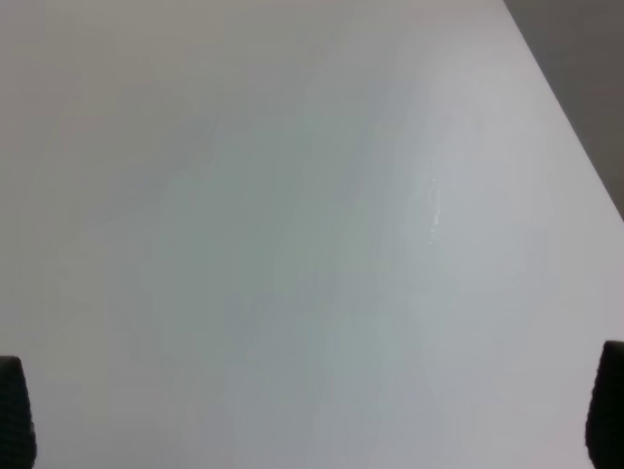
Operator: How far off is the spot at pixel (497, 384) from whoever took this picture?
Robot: 13.8 in, roughly.
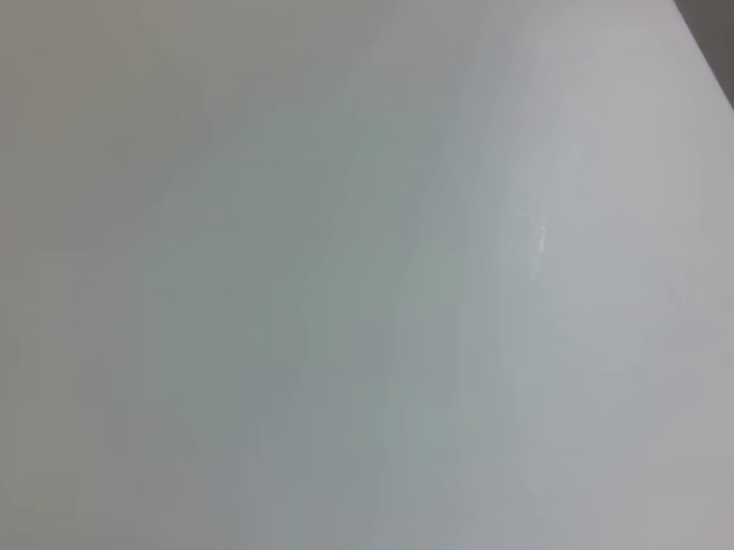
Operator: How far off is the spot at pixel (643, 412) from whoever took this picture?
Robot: 14.5 in, roughly.
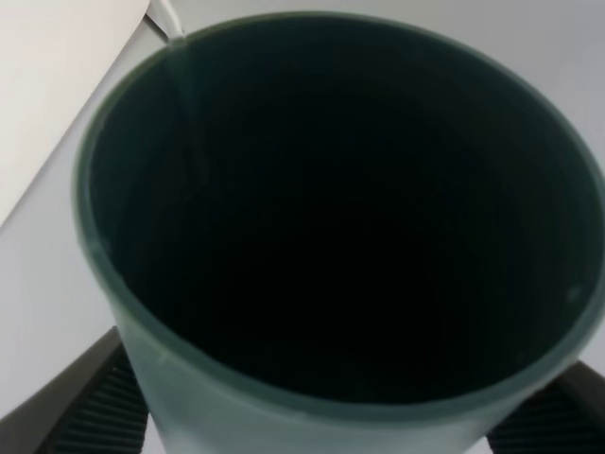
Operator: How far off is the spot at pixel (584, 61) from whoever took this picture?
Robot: 9.5 in, roughly.
